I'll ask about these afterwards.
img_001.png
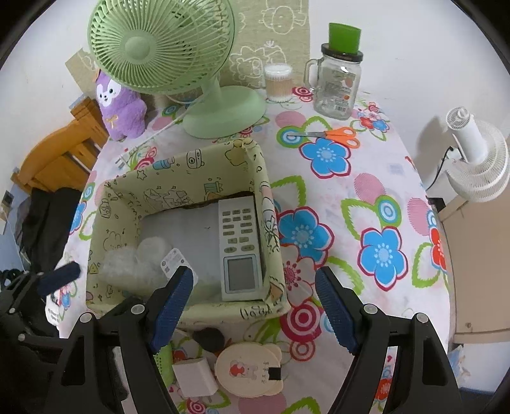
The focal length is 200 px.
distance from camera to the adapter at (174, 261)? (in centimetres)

17.7

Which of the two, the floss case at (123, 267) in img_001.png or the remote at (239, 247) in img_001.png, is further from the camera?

remote

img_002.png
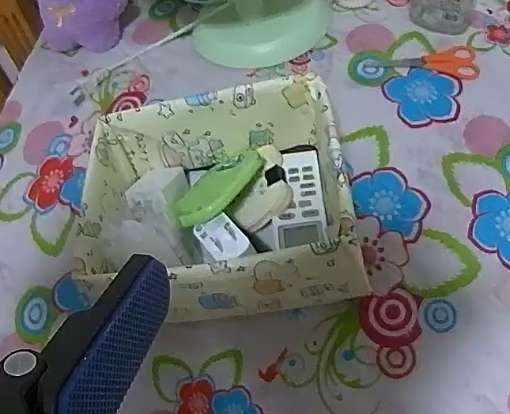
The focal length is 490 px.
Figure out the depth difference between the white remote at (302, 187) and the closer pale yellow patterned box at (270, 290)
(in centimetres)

7.3

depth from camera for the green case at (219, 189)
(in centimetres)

37.3

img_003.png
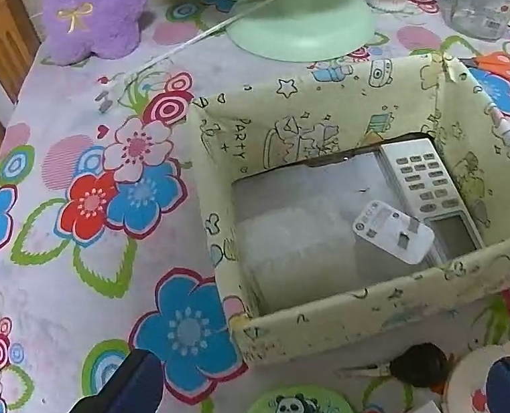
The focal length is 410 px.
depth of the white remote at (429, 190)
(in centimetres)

28.2

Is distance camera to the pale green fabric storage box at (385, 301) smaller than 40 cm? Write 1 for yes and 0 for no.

1

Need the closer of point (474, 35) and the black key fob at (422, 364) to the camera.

black key fob at (422, 364)

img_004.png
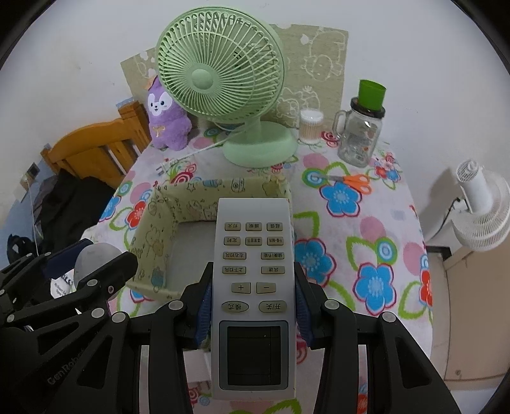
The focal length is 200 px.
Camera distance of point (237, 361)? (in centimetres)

7.6

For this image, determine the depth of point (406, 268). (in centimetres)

24.6

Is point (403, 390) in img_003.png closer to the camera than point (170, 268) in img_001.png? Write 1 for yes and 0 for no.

0

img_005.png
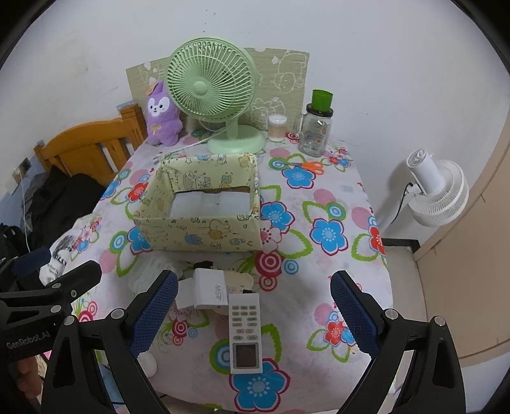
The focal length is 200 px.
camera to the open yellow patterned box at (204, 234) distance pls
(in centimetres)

28.2

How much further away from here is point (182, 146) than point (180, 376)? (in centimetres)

35.5

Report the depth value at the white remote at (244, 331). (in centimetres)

23.6

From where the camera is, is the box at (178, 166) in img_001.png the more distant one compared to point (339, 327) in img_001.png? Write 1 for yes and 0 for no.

1

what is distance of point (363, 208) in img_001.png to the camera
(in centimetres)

23.8

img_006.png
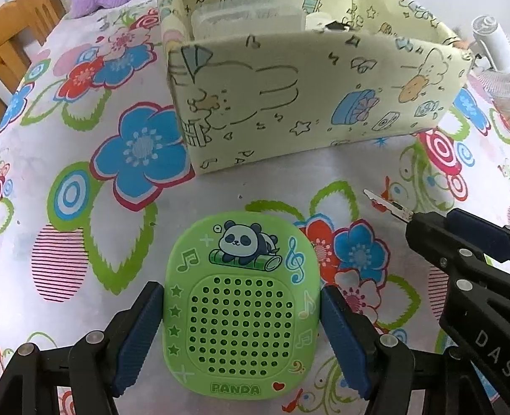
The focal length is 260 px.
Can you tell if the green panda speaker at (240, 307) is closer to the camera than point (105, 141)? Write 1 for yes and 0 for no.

1

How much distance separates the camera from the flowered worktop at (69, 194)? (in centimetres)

15.8

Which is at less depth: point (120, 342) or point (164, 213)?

point (120, 342)

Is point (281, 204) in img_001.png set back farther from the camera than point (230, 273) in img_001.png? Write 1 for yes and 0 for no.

1

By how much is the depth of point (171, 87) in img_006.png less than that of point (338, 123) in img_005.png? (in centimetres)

46.3

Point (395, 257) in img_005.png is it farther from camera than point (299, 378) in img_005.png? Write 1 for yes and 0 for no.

1

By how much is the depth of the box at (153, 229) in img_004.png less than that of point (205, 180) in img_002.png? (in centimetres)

16.7

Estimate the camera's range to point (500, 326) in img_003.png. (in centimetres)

25.0

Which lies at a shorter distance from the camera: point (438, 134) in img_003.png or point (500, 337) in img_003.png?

point (500, 337) in img_003.png

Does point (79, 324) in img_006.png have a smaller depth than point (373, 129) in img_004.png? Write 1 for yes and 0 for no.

1

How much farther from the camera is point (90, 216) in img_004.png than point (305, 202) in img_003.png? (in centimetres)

33.2

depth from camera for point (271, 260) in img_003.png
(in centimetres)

26.7

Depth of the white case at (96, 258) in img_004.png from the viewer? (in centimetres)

10.7

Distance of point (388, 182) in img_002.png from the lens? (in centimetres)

42.4

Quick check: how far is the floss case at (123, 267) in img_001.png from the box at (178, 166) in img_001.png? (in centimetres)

11.5

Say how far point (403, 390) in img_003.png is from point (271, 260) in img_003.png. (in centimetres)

12.3

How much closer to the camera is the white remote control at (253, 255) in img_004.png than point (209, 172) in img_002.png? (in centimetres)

32.9

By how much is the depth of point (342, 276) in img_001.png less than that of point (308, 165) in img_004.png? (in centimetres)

18.5

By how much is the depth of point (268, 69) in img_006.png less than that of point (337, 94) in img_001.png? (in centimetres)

16.7

